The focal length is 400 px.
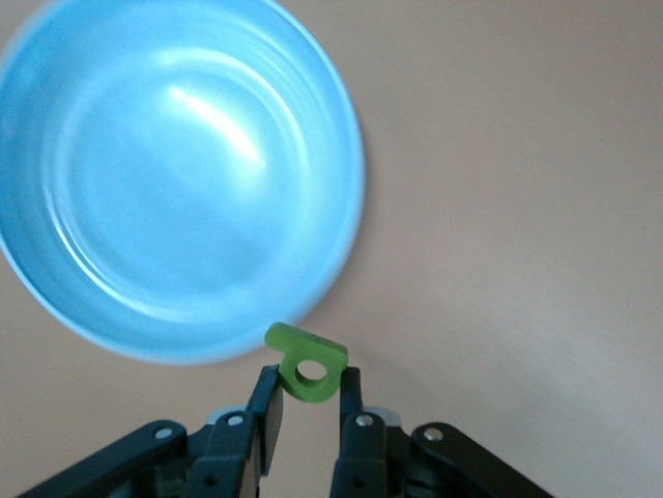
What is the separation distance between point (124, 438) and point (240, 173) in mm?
146

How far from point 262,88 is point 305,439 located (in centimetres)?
20.3

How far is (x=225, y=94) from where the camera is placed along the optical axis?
21.6cm

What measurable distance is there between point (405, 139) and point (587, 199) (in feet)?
0.35

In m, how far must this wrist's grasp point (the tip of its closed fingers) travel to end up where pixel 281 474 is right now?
0.11

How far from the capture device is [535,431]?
238 mm

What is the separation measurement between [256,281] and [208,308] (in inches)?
1.25

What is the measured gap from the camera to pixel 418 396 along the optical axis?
0.24m

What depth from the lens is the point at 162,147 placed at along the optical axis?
22.0 cm

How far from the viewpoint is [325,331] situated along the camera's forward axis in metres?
0.23

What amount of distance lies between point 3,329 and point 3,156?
0.344 ft

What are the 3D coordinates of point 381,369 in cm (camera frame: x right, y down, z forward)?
(2.8, 6.8, 23.7)

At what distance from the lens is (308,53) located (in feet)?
0.66

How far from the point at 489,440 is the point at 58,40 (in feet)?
1.06

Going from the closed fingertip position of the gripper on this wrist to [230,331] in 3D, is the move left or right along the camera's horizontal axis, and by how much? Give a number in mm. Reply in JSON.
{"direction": "left", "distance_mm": 47}

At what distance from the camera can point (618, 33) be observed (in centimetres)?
21.5

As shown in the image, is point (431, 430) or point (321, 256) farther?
point (321, 256)

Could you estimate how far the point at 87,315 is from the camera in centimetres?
22.0

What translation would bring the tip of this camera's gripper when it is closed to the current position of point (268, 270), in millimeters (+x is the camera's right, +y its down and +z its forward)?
(-26, -53, 56)

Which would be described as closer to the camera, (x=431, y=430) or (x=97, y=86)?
(x=431, y=430)

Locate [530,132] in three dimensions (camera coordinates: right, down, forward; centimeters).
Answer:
(10.9, -6.7, 22.1)

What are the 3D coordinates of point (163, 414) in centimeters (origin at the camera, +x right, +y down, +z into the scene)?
(-10.5, 9.8, 24.3)

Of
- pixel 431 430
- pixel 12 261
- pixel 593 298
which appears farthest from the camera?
pixel 593 298

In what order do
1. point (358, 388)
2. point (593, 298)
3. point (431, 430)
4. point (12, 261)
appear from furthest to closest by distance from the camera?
point (593, 298) > point (12, 261) > point (358, 388) > point (431, 430)

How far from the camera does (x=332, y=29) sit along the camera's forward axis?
21.8 centimetres

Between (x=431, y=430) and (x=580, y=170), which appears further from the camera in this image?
(x=580, y=170)

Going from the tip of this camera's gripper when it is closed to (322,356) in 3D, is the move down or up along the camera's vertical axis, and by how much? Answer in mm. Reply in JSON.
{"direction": "up", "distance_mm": 24}
